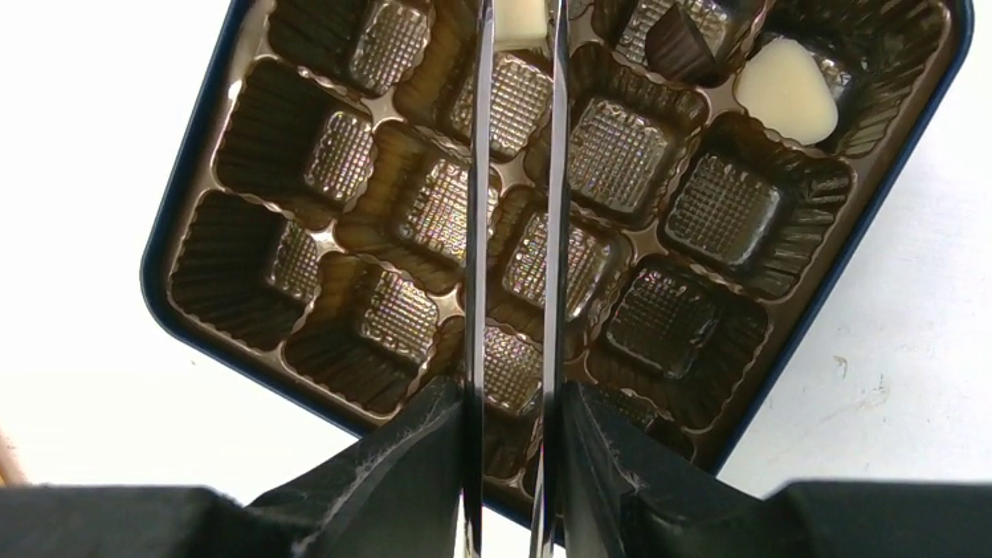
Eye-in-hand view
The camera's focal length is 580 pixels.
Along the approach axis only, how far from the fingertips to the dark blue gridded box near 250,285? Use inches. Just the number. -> 2.6
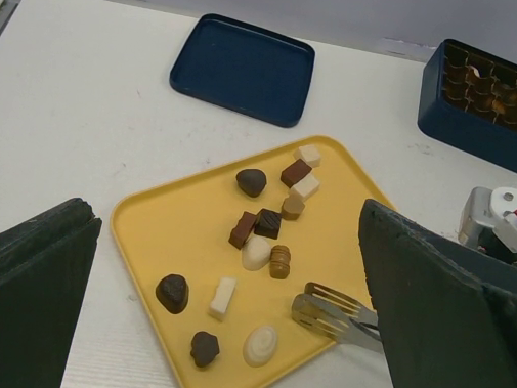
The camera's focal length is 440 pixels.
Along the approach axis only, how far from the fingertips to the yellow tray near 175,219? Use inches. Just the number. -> 6.3
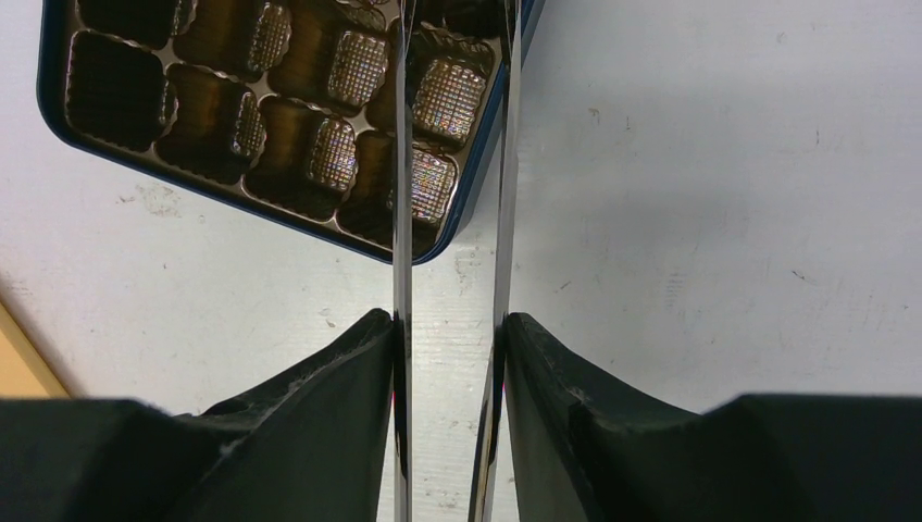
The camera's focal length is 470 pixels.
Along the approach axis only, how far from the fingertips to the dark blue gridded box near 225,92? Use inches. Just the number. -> 4.9
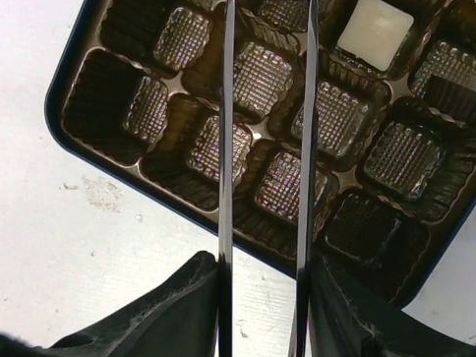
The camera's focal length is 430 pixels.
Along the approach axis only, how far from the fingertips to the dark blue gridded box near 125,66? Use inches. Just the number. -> 4.1
